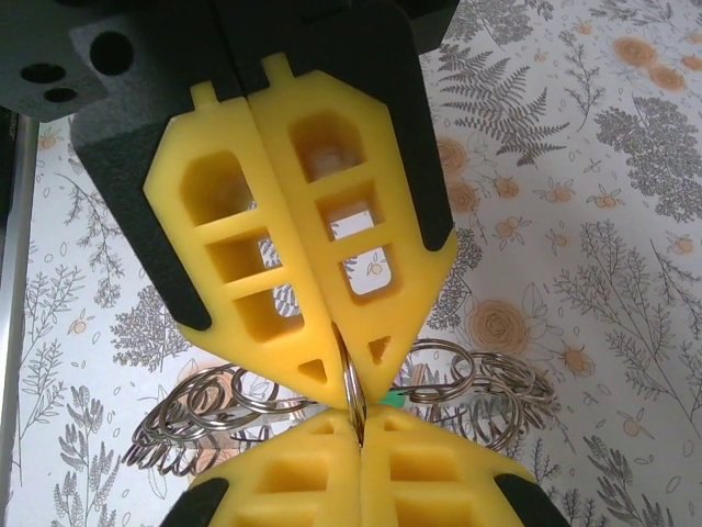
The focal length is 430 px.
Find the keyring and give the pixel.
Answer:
[353,393]

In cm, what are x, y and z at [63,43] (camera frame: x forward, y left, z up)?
(6.7, 4.6, 3.5)

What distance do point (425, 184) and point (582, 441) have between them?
0.841ft

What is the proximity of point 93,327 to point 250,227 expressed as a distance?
0.27m

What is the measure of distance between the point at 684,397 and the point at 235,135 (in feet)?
1.07

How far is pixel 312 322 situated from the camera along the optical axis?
3.08 inches

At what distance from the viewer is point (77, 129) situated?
0.211ft

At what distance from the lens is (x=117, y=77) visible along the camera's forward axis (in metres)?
0.06

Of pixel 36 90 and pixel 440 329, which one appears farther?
pixel 440 329

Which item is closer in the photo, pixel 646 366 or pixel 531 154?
pixel 646 366

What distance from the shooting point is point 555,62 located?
1.323ft

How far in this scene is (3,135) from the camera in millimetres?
342

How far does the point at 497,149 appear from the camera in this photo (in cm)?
35.5

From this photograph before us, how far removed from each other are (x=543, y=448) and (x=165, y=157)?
271 mm

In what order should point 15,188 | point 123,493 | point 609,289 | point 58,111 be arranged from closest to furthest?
1. point 58,111
2. point 123,493
3. point 609,289
4. point 15,188

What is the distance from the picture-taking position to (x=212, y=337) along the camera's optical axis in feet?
0.26

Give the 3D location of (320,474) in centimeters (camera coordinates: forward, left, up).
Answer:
(7.2, 0.6, -3.6)

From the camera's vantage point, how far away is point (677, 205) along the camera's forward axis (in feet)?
1.10
